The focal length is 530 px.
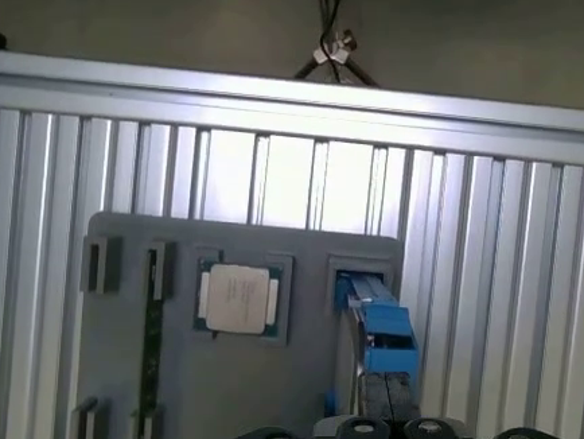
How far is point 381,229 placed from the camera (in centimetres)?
34.9

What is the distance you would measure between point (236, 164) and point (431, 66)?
920 mm

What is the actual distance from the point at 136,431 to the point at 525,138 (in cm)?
31.2

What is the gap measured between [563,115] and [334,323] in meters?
0.206

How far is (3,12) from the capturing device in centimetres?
124.5

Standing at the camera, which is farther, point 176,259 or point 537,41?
point 537,41

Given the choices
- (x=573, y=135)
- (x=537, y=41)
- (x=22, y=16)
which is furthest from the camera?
(x=22, y=16)

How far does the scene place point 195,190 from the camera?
361 millimetres

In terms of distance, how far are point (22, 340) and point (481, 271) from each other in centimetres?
31.1

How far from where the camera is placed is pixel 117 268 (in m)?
0.349

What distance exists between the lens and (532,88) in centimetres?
113.3

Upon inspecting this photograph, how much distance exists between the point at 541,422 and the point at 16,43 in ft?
4.289

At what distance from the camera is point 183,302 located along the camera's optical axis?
1.154 feet

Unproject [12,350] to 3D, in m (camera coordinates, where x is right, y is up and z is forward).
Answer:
(-0.186, -0.088, 0.372)

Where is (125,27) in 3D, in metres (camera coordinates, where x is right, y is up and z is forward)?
(-0.368, 0.427, 1.222)

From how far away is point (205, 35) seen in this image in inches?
47.48

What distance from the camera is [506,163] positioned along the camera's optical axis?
342mm

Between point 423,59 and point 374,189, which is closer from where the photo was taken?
point 374,189

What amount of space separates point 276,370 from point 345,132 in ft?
0.536

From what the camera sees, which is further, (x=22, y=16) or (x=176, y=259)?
(x=22, y=16)

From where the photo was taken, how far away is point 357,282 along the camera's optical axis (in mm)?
284

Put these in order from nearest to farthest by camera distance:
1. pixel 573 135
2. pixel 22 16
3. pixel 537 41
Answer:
1. pixel 573 135
2. pixel 537 41
3. pixel 22 16

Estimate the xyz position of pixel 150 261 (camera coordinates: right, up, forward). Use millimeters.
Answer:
(-85, -26, 328)
